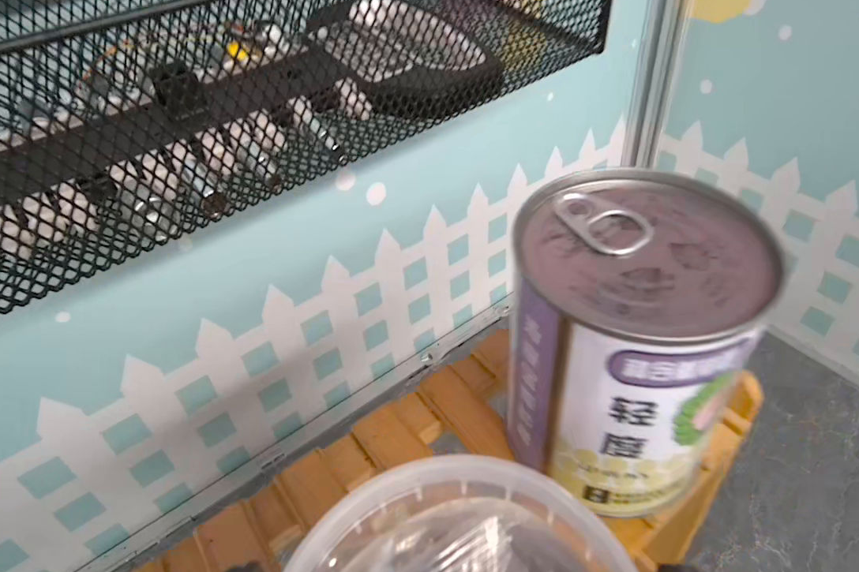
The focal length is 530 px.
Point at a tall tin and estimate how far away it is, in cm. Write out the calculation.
Location: (647, 259)
Edge pixels: (517, 285), (732, 387)
Size in pixels = √((732 - 517)² + (387 - 285)²) = 238 px
Actual size ≈ 6.3 cm
Distance from the camera = focal length · actual size / size in pixels = 530 · 6.3 / 238 = 14.0 cm
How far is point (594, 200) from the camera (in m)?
0.169
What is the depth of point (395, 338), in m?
0.615
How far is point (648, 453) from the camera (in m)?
0.157
